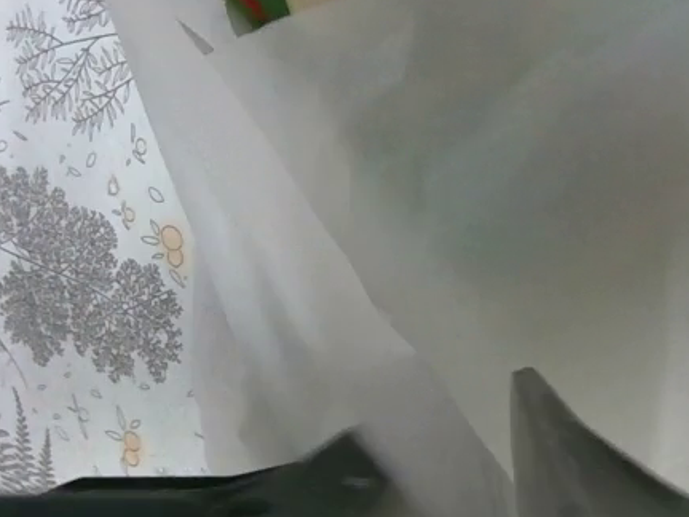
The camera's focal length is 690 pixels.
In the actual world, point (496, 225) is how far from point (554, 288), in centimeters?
about 2.5 centimeters
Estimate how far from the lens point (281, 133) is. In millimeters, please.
about 237 millimeters
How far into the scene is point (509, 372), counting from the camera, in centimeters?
about 20.4 centimeters
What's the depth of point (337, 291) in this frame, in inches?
about 9.3 inches
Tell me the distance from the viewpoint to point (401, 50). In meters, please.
about 0.209 meters
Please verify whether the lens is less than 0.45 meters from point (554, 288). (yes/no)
yes
